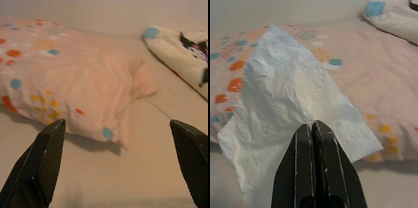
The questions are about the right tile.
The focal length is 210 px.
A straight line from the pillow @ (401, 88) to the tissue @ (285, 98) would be 0.309 m long.
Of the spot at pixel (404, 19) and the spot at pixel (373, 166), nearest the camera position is the spot at pixel (373, 166).
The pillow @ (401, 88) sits 0.384 m from the camera.
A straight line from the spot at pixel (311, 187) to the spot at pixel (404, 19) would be 0.948 m long.
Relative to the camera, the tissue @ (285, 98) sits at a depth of 0.127 m.
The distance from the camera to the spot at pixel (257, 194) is 0.124 m.
